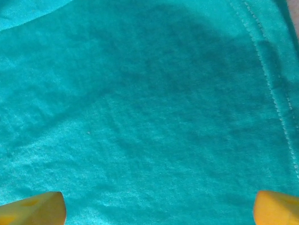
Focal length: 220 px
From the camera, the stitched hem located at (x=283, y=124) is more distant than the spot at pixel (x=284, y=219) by 0.044 metres.
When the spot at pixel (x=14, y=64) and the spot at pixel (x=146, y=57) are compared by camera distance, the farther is the spot at pixel (x=14, y=64).
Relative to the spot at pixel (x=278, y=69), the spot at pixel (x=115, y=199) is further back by 0.048 metres.
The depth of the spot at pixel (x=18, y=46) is 0.168 metres.
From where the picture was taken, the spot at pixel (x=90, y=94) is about 0.153 metres away.
